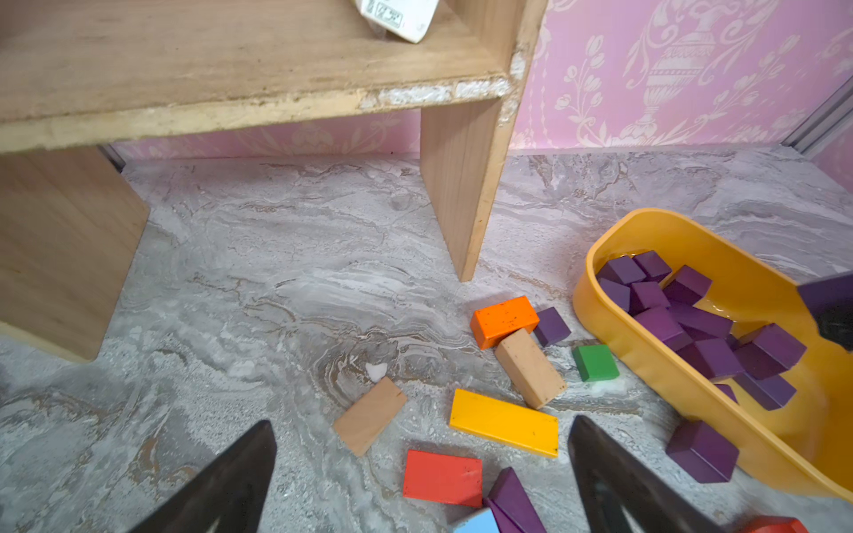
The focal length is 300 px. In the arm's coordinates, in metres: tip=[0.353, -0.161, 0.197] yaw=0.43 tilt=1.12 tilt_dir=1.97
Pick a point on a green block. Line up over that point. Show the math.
Green block: at (593, 358)
Where the gripper would land: (409, 475)
Offset right in the picture ≈ 0.175 m
Offset up in the picture ≈ 0.089 m
Picture right, in the arm's axes = (cos(yaw), sin(yaw)) = (cos(0.43), sin(0.43)) = (0.909, 0.417)
Picture up, in the arm's axes = (-sin(yaw), cos(yaw)) = (-0.417, 0.909)
Move = offset right × picture right + offset up × picture up = 0.175 × (0.909, 0.417) + 0.089 × (-0.417, 0.909) = (0.122, 0.154) m
Target = tip + move = (0.353, -0.161) + (0.122, 0.154) = (0.475, -0.007) m
Length of the move = √(0.122² + 0.154²) = 0.196 m
Lined up before the move (within 0.02 m)? 0.196 ≥ 0.02, so no
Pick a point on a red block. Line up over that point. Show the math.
Red block: at (442, 478)
Where the gripper would land: (409, 475)
Offset right in the picture ≈ 0.026 m
Offset up in the picture ≈ -0.002 m
Picture right, in the arm's axes = (cos(yaw), sin(yaw)) = (cos(0.43), sin(0.43)) = (0.909, 0.417)
Picture up, in the arm's axes = (-sin(yaw), cos(yaw)) = (-0.417, 0.909)
Move = offset right × picture right + offset up × picture up = 0.026 × (0.909, 0.417) + (-0.002) × (-0.417, 0.909) = (0.024, 0.009) m
Target = tip + move = (0.353, -0.161) + (0.024, 0.009) = (0.377, -0.152) m
Length of the move = √(0.024² + 0.009²) = 0.026 m
Lined up before the move (within 0.02 m)? 0.026 ≥ 0.02, so no
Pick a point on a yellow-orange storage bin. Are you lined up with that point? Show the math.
Yellow-orange storage bin: at (762, 300)
Where the gripper would land: (409, 475)
Offset right in the picture ≈ 0.352 m
Offset up in the picture ≈ 0.138 m
Picture right, in the arm's axes = (cos(yaw), sin(yaw)) = (cos(0.43), sin(0.43)) = (0.909, 0.417)
Picture up, in the arm's axes = (-sin(yaw), cos(yaw)) = (-0.417, 0.909)
Move = offset right × picture right + offset up × picture up = 0.352 × (0.909, 0.417) + 0.138 × (-0.417, 0.909) = (0.262, 0.272) m
Target = tip + move = (0.353, -0.161) + (0.262, 0.272) = (0.615, 0.111) m
Length of the move = √(0.262² + 0.272²) = 0.378 m
Lined up (within 0.02 m)? 0.378 ≥ 0.02, so no
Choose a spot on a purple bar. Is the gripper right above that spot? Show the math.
Purple bar: at (655, 319)
Where the gripper would land: (409, 475)
Offset right in the picture ≈ 0.234 m
Offset up in the picture ≈ 0.117 m
Picture right, in the arm's axes = (cos(yaw), sin(yaw)) = (cos(0.43), sin(0.43)) = (0.909, 0.417)
Picture up, in the arm's axes = (-sin(yaw), cos(yaw)) = (-0.417, 0.909)
Move = offset right × picture right + offset up × picture up = 0.234 × (0.909, 0.417) + 0.117 × (-0.417, 0.909) = (0.164, 0.204) m
Target = tip + move = (0.353, -0.161) + (0.164, 0.204) = (0.517, 0.043) m
Length of the move = √(0.164² + 0.204²) = 0.262 m
Lined up (within 0.02 m)? 0.262 ≥ 0.02, so no
